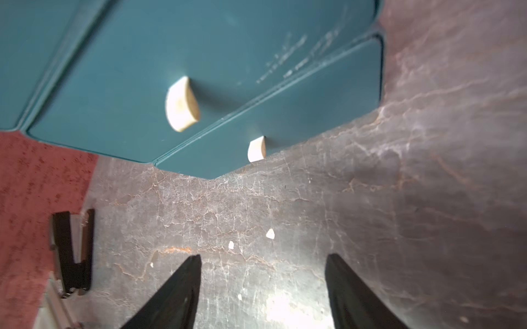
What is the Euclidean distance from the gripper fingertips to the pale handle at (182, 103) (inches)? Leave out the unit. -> 3.3
